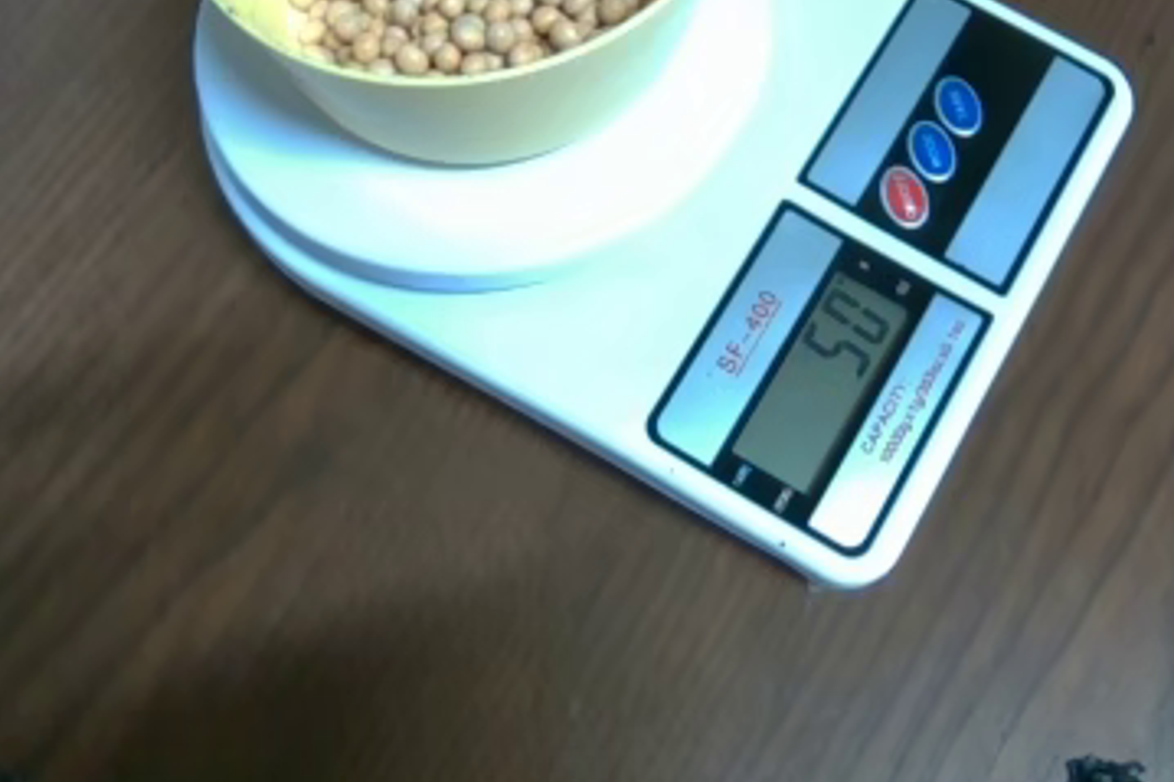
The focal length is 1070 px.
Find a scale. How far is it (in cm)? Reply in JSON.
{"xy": [734, 286], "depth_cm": 24.7}
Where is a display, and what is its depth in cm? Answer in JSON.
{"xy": [851, 332], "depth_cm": 24.3}
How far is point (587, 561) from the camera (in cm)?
24.8
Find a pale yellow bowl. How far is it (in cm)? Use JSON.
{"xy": [501, 116], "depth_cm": 21.4}
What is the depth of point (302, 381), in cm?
27.0
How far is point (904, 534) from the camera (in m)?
0.231
